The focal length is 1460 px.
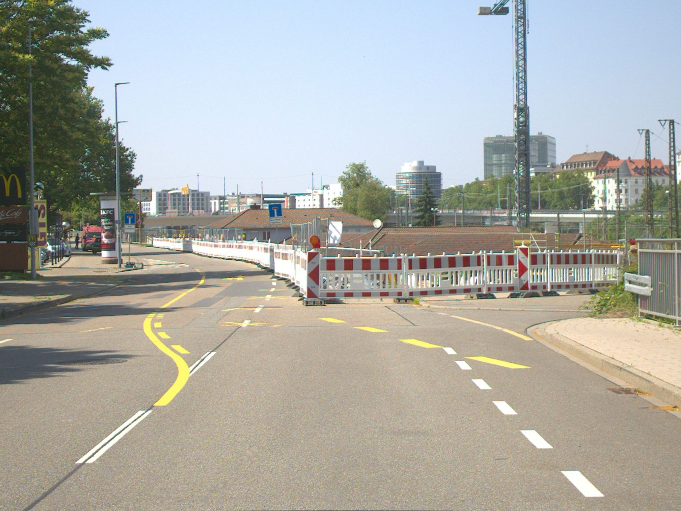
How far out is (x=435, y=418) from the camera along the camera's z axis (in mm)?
12281

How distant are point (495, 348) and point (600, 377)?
3.77m

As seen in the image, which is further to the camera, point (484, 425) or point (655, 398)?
point (655, 398)

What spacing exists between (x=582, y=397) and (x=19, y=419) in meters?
5.16

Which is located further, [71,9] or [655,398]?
[71,9]

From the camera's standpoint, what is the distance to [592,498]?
8499 mm

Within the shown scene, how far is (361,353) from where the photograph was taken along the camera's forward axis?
62.0 ft

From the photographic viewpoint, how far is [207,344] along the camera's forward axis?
67.1 ft

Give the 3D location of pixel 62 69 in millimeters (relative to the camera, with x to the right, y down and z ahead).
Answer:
(-11350, -7536, 59432)

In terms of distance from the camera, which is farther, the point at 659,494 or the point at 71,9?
the point at 71,9

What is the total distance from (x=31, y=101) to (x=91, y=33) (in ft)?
12.3

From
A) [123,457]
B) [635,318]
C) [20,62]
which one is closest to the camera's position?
[123,457]

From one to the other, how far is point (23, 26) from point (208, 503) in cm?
5160

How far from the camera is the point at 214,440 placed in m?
11.0

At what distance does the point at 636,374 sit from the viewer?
49.8 ft

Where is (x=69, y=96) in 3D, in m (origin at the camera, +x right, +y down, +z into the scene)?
(-11.05, -6.43, 59.51)

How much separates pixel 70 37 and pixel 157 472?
5531cm

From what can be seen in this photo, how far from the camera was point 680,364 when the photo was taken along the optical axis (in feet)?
51.4

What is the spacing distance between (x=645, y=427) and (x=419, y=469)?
9.15 feet

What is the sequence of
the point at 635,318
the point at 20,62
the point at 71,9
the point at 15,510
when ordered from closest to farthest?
1. the point at 15,510
2. the point at 635,318
3. the point at 20,62
4. the point at 71,9

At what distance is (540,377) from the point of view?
15743 mm

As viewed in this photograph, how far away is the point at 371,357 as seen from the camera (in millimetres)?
18147

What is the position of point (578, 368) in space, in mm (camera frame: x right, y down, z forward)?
(2724, 1285, 16728)
